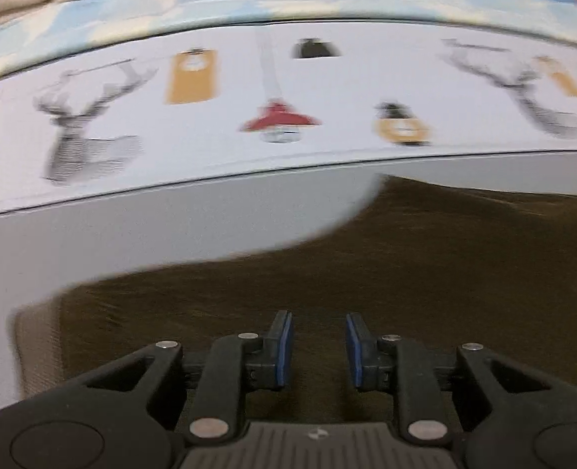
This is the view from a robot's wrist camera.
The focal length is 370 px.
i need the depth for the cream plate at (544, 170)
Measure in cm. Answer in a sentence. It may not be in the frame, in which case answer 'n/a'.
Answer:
n/a
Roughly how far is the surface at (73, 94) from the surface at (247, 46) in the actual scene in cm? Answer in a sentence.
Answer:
The 3D distance between the surface at (73, 94) and the surface at (247, 46) comes to 25.8 centimeters.
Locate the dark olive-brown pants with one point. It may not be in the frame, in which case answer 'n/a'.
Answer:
(481, 272)
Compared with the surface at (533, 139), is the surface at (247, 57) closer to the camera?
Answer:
No
